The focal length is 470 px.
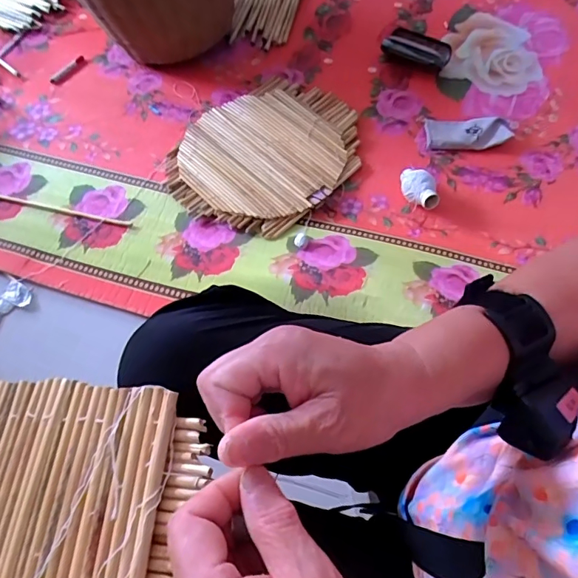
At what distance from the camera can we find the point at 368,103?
1031mm

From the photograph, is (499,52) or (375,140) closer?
(375,140)

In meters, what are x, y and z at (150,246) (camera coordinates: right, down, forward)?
(-0.255, -0.078, 0.858)

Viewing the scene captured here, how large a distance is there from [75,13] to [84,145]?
0.458 meters

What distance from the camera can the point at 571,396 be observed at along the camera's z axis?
0.892 ft

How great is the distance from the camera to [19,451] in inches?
13.65

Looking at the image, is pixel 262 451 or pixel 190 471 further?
pixel 190 471

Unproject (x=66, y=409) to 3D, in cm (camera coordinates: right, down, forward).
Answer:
(-16.6, 9.0, 34.8)

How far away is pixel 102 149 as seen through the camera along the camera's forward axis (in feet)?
3.241

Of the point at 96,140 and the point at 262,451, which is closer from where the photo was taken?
the point at 262,451

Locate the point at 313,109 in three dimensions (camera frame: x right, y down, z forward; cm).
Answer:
(5.2, -37.6, 98.0)

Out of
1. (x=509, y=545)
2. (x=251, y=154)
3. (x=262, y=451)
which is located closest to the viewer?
(x=262, y=451)

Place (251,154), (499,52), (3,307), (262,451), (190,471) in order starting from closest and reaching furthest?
1. (262,451)
2. (190,471)
3. (3,307)
4. (251,154)
5. (499,52)

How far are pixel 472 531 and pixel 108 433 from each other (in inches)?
9.70

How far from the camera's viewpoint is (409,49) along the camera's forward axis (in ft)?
3.309

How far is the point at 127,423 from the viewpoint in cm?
32.4

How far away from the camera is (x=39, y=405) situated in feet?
1.175

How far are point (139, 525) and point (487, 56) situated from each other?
1198 mm

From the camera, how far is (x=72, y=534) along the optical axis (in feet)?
0.995

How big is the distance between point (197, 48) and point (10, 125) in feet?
1.472

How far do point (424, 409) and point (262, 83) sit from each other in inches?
38.75

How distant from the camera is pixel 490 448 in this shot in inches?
12.89

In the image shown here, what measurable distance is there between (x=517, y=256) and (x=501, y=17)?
2.187ft
